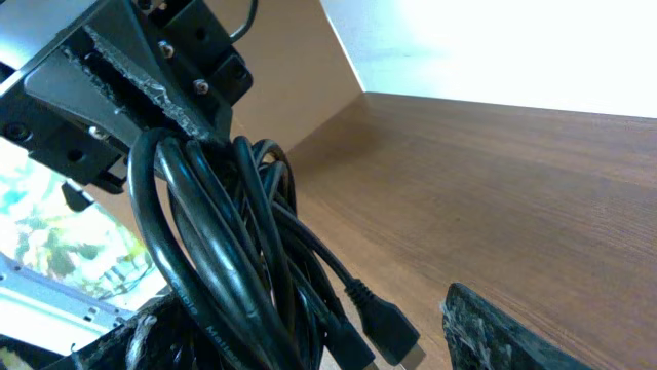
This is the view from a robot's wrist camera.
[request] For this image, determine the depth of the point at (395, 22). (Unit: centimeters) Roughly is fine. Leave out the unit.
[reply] 81
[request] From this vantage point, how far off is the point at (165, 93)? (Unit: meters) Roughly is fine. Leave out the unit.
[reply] 0.11
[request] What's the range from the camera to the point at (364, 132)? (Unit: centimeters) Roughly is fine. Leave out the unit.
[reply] 91
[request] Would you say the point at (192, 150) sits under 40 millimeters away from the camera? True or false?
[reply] False
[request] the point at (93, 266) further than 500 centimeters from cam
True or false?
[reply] False
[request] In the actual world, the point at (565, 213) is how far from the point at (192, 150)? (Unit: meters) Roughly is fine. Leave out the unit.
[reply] 0.52
